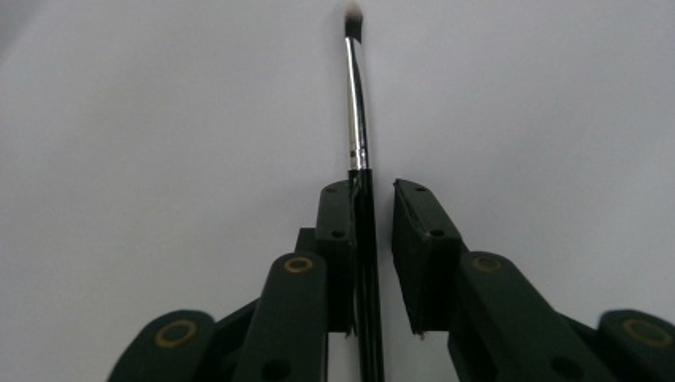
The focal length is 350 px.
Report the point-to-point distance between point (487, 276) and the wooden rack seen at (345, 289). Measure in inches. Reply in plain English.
I don't see any wooden rack in this image.
What's the distance to point (212, 171) from the camera position in inches? Reply in plain English.
The picture puts point (212, 171) at a depth of 4.4 inches.
What's the distance to the brush seen at (357, 112) from the camera position in inches? Reply in plain English.
The range from the camera to the brush seen at (357, 112) is 4.4 inches.
